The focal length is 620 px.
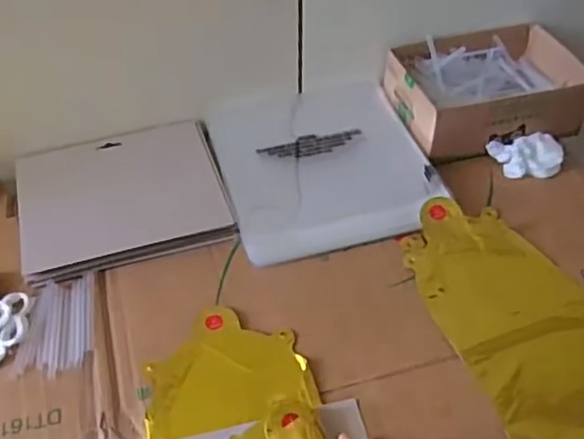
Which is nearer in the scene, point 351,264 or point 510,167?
point 351,264

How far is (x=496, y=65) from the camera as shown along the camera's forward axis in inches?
28.43

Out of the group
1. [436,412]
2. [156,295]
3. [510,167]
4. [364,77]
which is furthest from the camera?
[364,77]

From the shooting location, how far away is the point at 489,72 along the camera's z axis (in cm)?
71.5

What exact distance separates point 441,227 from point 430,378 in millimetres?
155

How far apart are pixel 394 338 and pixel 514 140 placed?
27.3cm

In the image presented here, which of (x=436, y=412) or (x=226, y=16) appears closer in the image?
(x=436, y=412)

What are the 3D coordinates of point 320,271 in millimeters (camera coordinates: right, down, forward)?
(25, 48, 560)

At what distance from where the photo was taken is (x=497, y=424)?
1.505ft

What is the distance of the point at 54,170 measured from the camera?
625 mm

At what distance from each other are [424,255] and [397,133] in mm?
158

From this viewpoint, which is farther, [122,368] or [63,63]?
[63,63]

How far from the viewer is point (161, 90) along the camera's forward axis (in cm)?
71.9

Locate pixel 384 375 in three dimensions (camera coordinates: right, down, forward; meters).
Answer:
(0.073, 0.123, 0.487)

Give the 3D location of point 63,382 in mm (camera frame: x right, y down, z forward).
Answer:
(-183, 130, 483)

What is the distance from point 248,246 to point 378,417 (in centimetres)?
19.4

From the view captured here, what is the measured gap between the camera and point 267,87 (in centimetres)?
71.4

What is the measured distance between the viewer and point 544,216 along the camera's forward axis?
23.93 inches

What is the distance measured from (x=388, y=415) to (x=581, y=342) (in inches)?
6.82

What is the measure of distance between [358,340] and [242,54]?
1.211 ft

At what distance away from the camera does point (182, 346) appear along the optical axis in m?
0.500

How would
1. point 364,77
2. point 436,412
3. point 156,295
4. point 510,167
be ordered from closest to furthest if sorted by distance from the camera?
point 436,412
point 156,295
point 510,167
point 364,77

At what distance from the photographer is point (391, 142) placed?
0.658m
